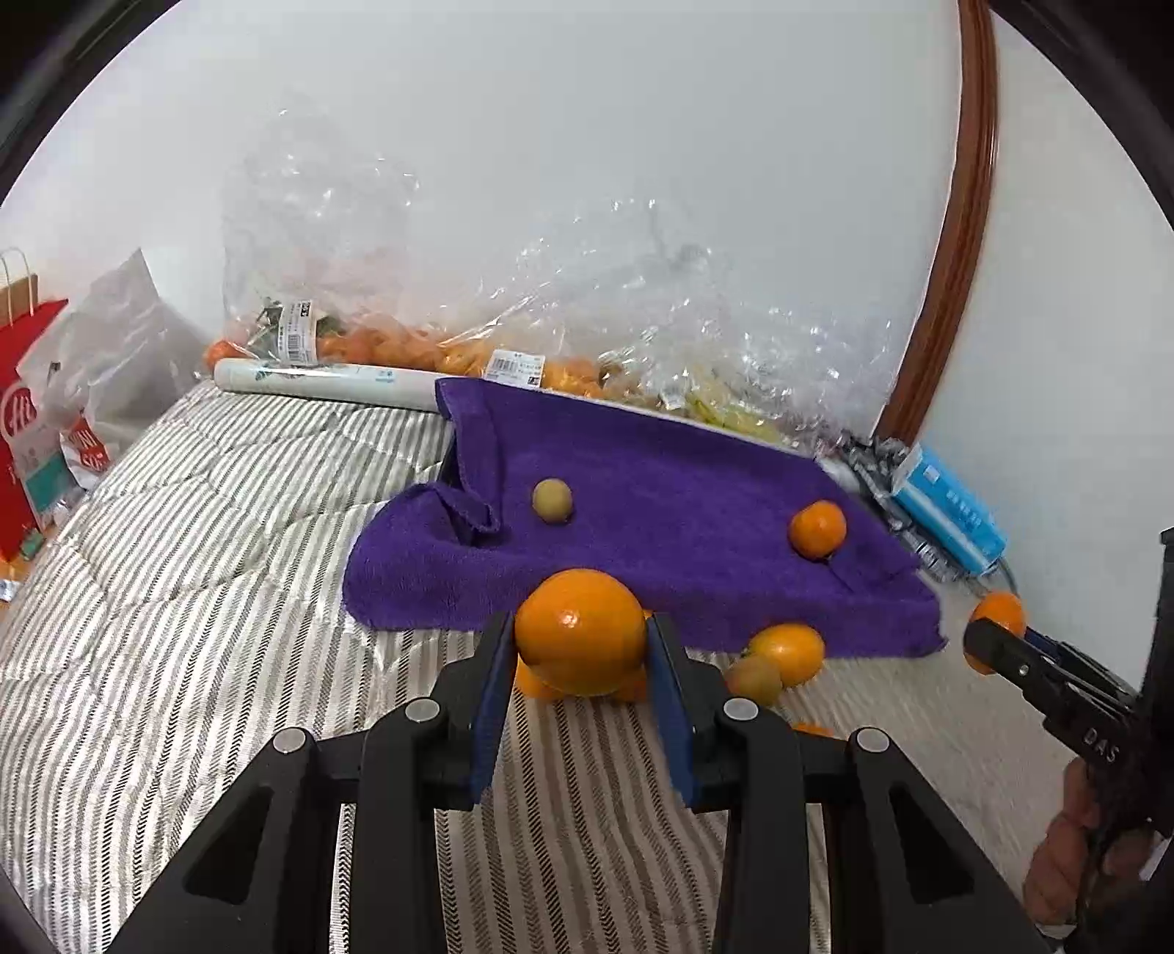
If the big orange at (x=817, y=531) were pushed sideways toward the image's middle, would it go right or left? left
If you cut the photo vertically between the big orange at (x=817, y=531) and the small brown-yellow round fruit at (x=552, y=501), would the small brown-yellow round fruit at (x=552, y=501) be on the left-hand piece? yes
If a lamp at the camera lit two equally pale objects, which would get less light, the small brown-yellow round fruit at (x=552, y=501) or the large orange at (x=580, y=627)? the small brown-yellow round fruit
